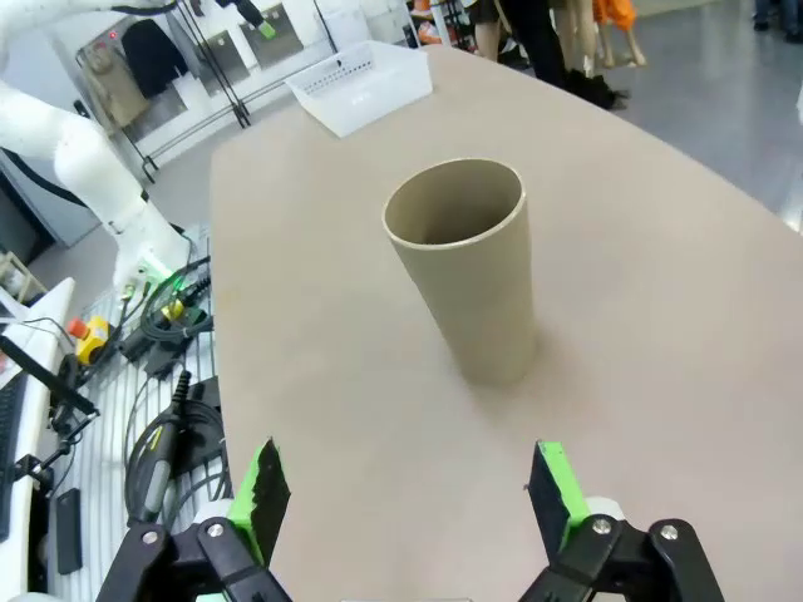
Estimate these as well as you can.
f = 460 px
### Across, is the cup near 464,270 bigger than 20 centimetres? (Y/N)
N

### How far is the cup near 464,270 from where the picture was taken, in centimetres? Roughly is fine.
about 24 centimetres

